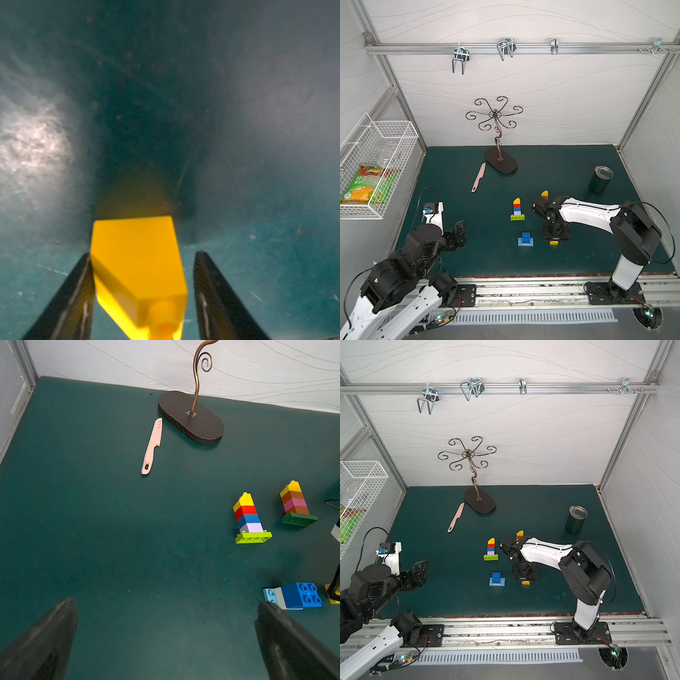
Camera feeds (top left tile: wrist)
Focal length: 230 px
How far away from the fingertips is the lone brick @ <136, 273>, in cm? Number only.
2.1

